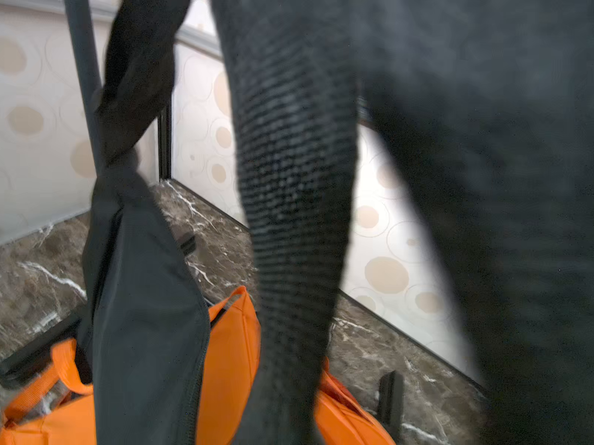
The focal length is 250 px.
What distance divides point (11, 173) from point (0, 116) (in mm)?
112

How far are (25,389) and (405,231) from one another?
73.6cm

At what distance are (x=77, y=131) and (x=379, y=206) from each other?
0.747m

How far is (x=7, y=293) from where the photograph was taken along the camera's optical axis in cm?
41.7

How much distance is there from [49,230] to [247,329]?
21.13 inches

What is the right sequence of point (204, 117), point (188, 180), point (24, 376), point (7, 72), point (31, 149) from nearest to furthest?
point (24, 376), point (7, 72), point (31, 149), point (204, 117), point (188, 180)

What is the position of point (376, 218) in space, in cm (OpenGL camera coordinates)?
(18.8, 0.9, -61.5)

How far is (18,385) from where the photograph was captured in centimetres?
33.9

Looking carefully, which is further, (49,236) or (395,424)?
(49,236)

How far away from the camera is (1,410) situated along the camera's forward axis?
31.7cm

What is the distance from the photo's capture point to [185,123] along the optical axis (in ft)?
2.430

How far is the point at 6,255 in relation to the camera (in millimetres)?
461

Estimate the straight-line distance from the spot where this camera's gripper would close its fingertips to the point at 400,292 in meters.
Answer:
0.643

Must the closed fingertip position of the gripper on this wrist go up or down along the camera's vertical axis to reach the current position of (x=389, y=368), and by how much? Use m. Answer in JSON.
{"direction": "down", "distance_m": 0.258}

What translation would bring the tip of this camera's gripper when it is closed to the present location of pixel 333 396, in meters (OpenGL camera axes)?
(0.065, -0.218, -0.324)

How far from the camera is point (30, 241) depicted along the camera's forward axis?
0.500 m

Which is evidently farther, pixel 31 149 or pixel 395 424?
pixel 31 149

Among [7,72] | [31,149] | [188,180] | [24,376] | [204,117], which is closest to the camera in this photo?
[24,376]

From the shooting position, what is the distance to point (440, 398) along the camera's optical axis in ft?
1.882

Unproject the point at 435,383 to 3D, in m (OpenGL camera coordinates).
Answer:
(0.313, -0.343, -0.599)

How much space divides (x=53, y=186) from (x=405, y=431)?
3.054ft

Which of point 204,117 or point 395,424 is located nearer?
point 395,424

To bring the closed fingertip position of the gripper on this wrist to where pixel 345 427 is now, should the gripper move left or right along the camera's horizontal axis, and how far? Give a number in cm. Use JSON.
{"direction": "right", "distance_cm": 7.5}

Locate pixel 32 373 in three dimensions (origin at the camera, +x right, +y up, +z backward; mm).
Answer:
(-407, -217, -349)

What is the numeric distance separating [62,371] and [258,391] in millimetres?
432

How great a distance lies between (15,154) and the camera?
0.474 m

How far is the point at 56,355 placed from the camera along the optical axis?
0.331 m
